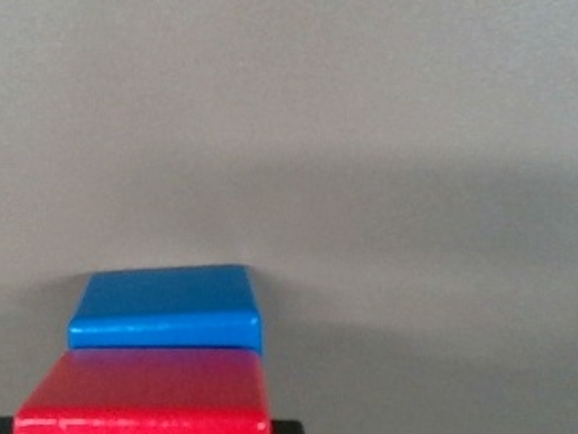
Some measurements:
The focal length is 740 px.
Query: More than 10 cm between the camera and the blue cube near x=167, y=307? Reply YES or NO.
Result: YES.
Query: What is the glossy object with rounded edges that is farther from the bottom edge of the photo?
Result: A blue block
Query: What is the distance between the point at x=177, y=137 and the point at x=6, y=347, measured point to point? Roughly is fine.
Result: 9 cm.
Query: Give the 3D distance separating the blue cube near x=167, y=307 and the point at x=446, y=177. Roughly is fine.
Result: 10 cm.
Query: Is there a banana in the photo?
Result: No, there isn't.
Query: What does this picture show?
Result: A red block and a blue block sit next to each other at the lower left, against a plain grey surface with soft shadows.
Query: What depth does the camera see the point at x=446, y=177 at? Roughly is fine.
Result: 24 cm.
